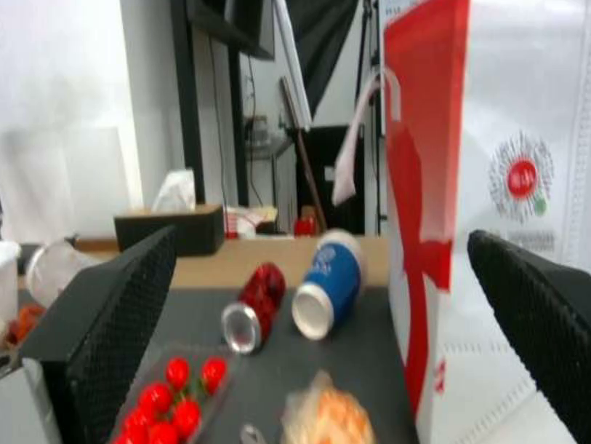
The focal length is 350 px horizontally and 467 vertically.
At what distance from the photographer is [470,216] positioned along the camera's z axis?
0.814ft

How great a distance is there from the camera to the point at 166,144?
1.009 meters

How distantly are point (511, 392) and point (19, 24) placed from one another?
1118 millimetres

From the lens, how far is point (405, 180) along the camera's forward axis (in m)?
0.325

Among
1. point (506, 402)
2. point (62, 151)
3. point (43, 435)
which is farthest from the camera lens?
point (62, 151)

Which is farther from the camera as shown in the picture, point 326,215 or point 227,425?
point 326,215

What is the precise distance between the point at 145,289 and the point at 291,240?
0.772m

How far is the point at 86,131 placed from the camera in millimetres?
872

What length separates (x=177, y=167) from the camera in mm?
1071

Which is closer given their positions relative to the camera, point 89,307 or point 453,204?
point 89,307

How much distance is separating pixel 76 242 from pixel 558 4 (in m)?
1.007

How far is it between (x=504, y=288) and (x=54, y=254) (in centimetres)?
68.3

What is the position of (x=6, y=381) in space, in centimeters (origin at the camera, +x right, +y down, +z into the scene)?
(-5.2, 2.1, 6.2)

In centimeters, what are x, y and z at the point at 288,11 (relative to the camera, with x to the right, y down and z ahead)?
(-2.4, -56.7, 126.2)

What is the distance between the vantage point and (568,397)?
80mm

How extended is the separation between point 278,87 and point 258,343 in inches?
95.20

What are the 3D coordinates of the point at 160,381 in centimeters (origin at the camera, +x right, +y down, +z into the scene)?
(-15.7, 14.0, 40.7)

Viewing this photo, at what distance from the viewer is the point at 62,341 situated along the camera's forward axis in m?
0.070

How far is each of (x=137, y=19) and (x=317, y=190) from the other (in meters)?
2.140

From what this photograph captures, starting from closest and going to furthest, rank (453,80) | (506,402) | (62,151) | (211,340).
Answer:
1. (453,80)
2. (506,402)
3. (211,340)
4. (62,151)

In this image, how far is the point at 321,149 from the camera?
283.0 centimetres

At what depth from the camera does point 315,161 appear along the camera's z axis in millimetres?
2865

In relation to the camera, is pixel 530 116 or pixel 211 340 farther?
pixel 211 340
